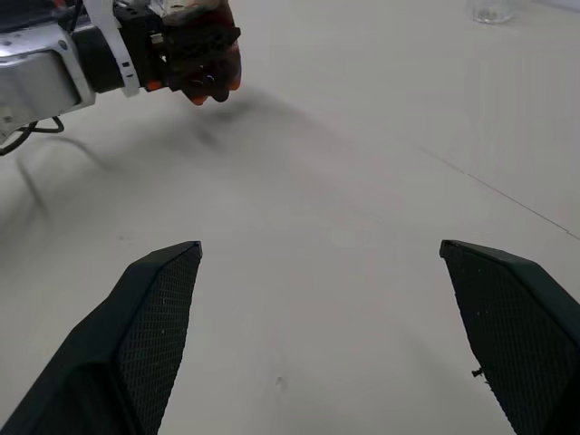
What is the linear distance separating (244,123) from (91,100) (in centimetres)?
13.8

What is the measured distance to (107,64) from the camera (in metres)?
0.277

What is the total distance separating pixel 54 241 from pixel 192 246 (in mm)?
246

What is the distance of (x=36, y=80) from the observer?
254 millimetres

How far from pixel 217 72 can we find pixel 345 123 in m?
0.132

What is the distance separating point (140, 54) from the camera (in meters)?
0.285

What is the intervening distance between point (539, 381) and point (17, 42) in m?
0.336

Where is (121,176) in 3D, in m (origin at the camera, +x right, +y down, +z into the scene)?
(-0.149, -0.038, 0.327)

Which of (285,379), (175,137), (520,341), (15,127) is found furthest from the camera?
(175,137)

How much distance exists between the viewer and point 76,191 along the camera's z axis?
32.0cm

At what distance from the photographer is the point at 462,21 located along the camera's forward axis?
0.491m

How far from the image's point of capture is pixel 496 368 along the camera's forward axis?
0.251 feet

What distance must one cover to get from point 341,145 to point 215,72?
0.437 ft

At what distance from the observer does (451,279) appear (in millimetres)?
98

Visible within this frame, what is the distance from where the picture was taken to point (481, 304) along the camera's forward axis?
8.3 centimetres

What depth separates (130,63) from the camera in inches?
11.17

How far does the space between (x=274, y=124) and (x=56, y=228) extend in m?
0.217

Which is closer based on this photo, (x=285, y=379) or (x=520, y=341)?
(x=520, y=341)

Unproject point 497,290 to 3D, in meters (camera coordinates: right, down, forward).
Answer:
(0.046, 0.016, 0.077)

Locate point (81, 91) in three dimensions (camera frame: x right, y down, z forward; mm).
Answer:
(-158, -98, 276)

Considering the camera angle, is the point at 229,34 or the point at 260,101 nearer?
the point at 229,34

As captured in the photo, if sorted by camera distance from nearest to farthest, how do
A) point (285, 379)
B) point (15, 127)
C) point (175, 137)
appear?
1. point (285, 379)
2. point (15, 127)
3. point (175, 137)

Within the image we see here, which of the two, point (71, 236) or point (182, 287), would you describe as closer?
point (182, 287)
